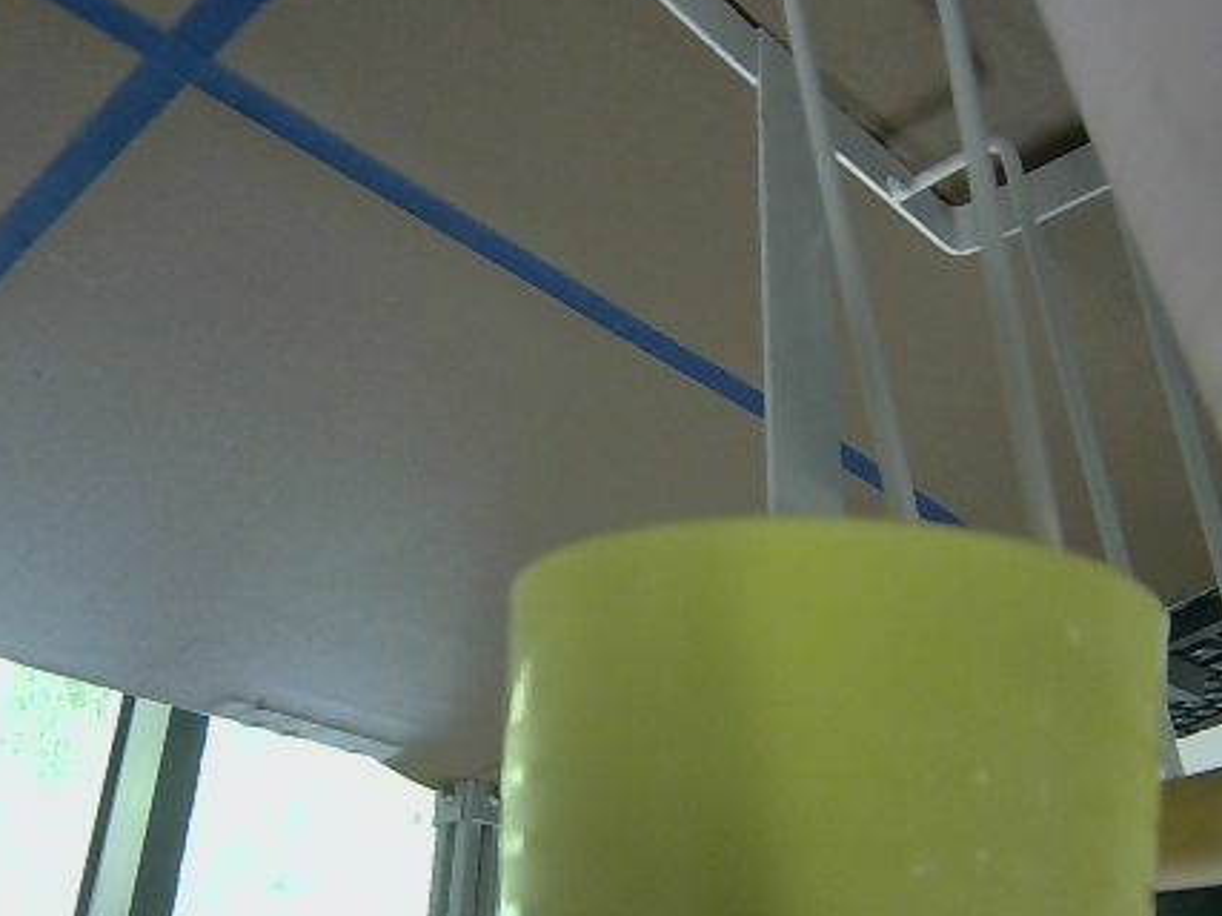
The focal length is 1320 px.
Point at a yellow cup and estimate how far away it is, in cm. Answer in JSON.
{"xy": [828, 788], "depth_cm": 8.4}
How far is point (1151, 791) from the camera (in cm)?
9.9
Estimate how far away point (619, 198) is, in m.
0.32
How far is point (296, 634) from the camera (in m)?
0.57
